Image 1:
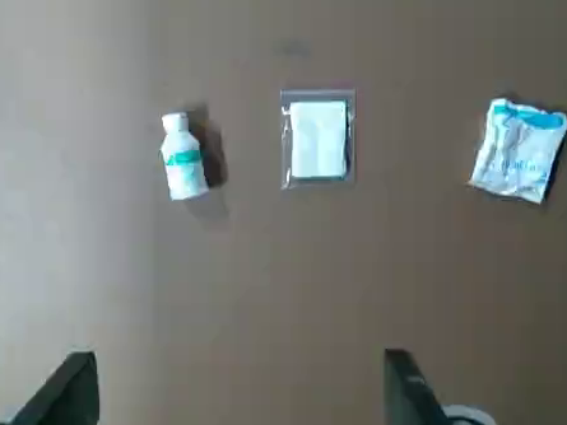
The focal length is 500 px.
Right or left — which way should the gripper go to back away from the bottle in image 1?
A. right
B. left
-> A
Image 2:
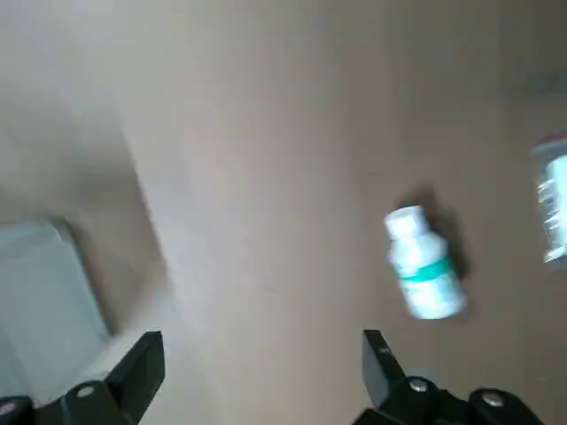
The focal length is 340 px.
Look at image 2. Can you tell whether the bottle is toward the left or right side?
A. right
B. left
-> A
